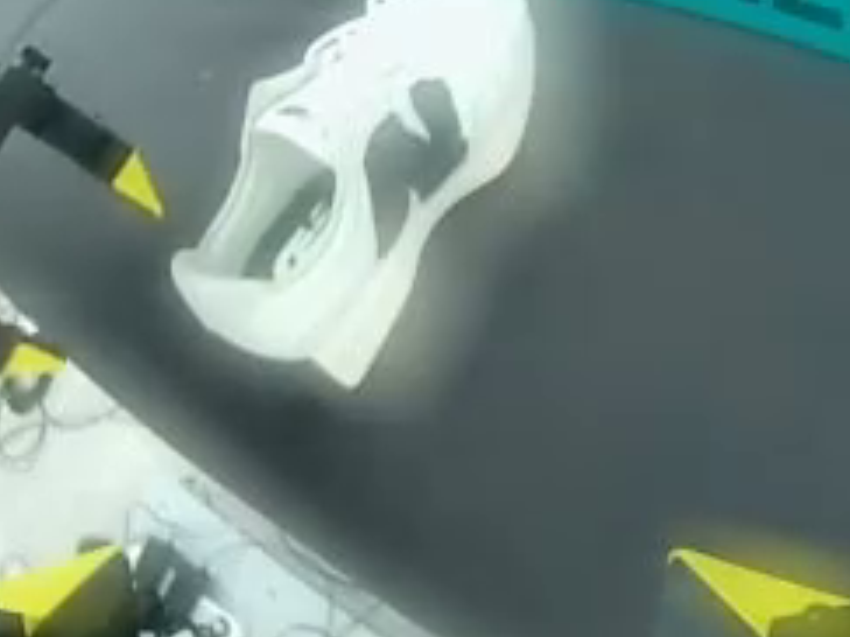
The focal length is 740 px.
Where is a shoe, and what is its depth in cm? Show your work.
Location: (404, 110)
Opposite edges: (259, 82), (445, 208)
Span in the image = √((445 - 259)² + (208 - 82)²) = 225 px
Physical span ≈ 12.5 cm
Depth = focal length · physical span / span in the image = 740 · 12.5 / 225 = 41.1 cm
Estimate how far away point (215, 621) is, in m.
1.08
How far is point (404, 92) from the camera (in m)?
0.37
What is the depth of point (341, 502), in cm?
39.3
